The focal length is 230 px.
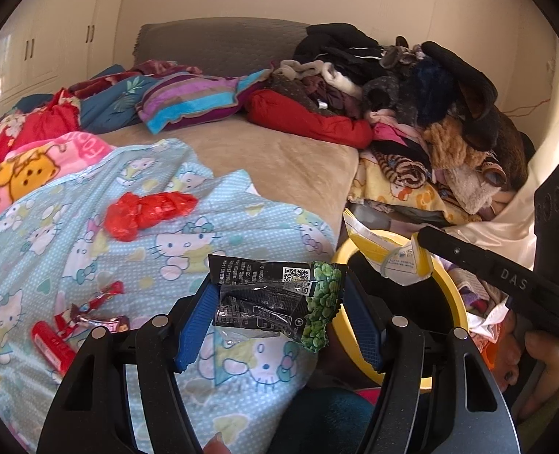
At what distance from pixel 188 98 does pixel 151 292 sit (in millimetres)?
644

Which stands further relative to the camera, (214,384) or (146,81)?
(146,81)

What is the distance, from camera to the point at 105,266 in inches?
9.11

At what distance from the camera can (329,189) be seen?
531 millimetres

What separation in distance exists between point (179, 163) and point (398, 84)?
0.867 m

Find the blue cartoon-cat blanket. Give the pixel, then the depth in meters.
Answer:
(205, 246), 0.303 meters

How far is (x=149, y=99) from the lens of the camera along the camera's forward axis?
0.560 metres

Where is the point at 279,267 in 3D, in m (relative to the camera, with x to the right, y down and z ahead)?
(0.000, 0.020, 0.110)

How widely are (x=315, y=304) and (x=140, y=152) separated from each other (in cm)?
55.3

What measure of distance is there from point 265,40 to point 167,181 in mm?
1371

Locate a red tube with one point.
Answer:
(51, 346)

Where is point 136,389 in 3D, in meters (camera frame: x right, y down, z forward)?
(-0.135, 0.155, 0.138)

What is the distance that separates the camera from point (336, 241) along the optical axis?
0.458 meters

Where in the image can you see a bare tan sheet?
(278, 162)

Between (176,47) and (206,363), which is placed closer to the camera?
(206,363)

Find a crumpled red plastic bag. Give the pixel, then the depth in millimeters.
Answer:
(146, 213), 272 millimeters

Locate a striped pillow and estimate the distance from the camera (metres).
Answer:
(190,100), 0.611 metres

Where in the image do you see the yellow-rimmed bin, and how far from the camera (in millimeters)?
[456,297], 292 millimeters

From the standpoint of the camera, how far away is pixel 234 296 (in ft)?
0.362

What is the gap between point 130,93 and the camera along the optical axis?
2.003 ft

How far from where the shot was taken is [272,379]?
0.640ft

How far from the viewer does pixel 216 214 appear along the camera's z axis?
334mm
